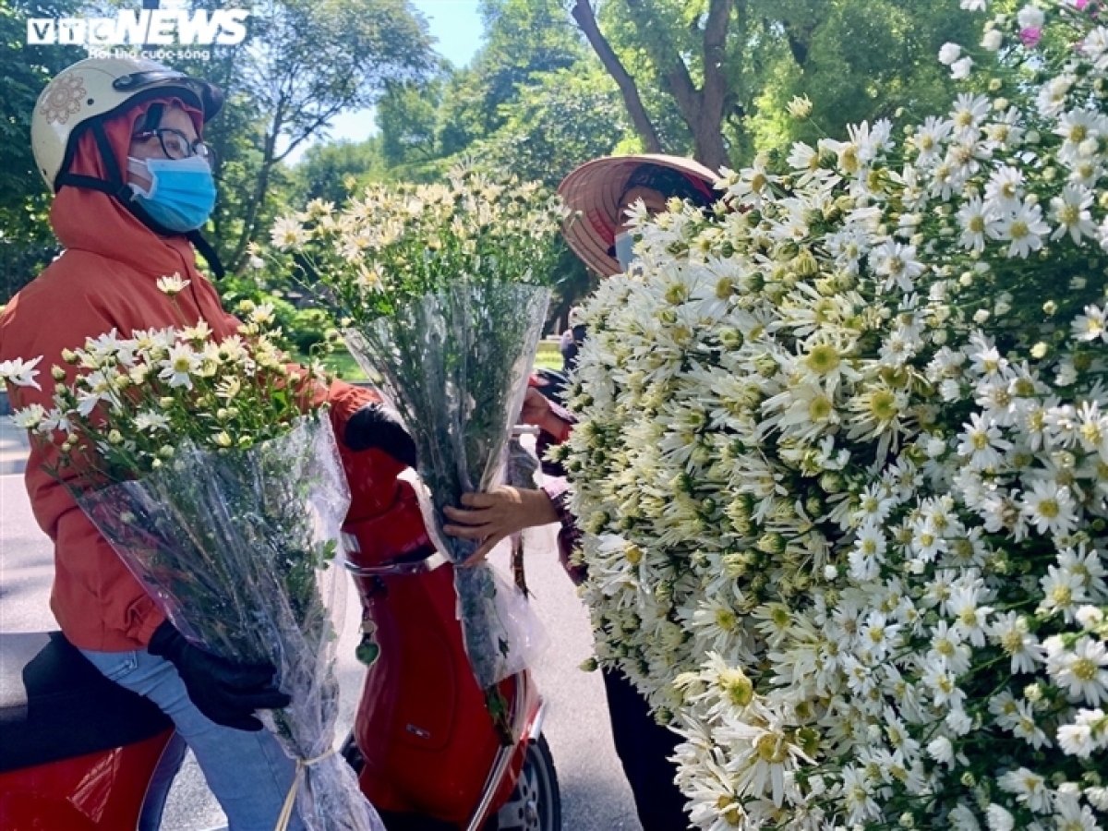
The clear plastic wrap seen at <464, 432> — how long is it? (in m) Approx. 0.5 metres
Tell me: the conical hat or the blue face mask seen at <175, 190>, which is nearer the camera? The blue face mask
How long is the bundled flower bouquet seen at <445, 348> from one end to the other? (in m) Approx. 0.7 metres
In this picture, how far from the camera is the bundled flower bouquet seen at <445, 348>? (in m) Approx. 1.8 metres
